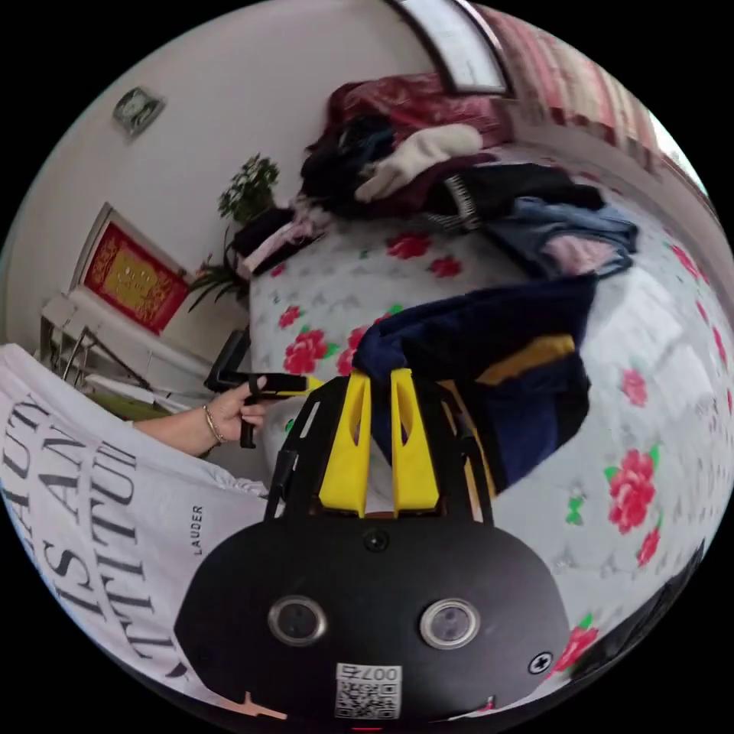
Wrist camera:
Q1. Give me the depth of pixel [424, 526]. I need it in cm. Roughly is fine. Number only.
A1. 5

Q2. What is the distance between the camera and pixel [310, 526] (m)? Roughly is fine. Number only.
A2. 0.05

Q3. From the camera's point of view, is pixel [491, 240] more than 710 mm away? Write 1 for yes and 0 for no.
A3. 0

